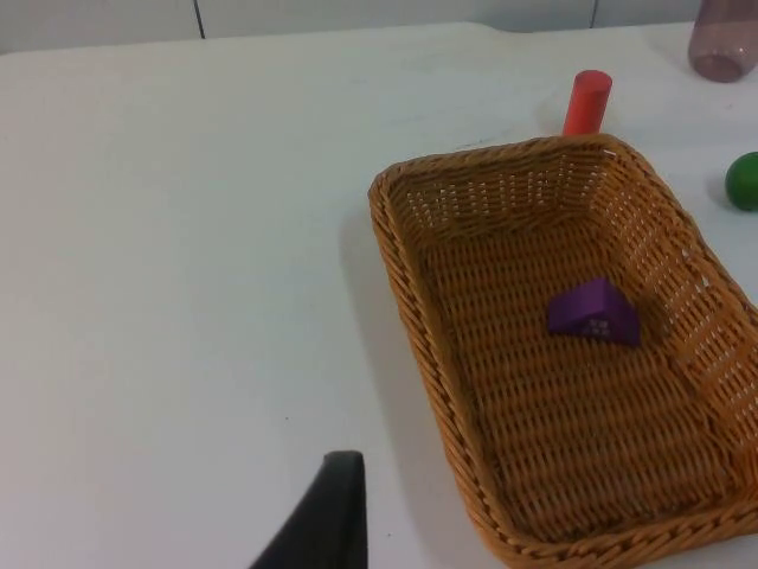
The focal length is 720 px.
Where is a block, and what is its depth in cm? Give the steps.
Pixel: (592, 312)
Opposite edges: (550, 301), (637, 314)
Size in the image = sqrt((637 - 550)^2 + (314 - 301)^2) = 88 px
Actual size: about 5.8 cm
Distance = focal length * actual size / size in the image = 720 * 5.8 / 88 = 47.5 cm
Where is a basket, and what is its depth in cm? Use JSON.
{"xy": [396, 256], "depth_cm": 47.1}
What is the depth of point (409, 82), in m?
0.70
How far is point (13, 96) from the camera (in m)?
0.70
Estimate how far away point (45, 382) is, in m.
0.48
